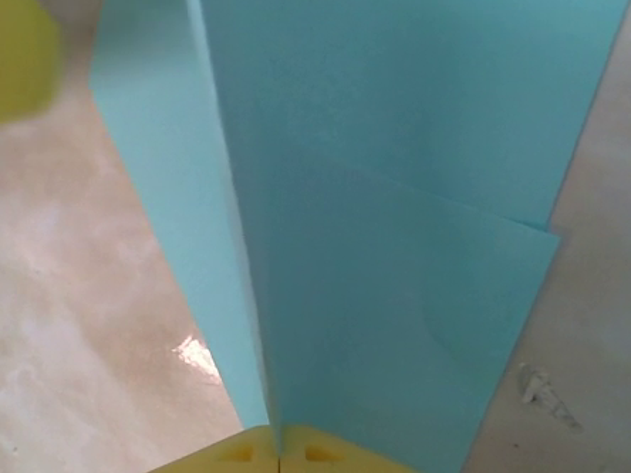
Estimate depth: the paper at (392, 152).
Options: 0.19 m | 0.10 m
0.10 m
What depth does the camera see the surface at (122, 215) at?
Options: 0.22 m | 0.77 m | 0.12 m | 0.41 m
0.12 m
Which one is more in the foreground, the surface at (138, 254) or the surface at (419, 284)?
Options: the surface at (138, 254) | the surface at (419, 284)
the surface at (419, 284)
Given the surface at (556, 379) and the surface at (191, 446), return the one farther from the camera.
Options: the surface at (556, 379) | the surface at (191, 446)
the surface at (191, 446)
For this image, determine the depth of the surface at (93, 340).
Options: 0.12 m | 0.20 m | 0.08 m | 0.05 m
0.12 m
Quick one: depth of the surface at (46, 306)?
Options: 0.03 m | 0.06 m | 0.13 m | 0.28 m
0.13 m
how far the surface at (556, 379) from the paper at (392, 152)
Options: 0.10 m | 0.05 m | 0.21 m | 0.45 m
0.05 m
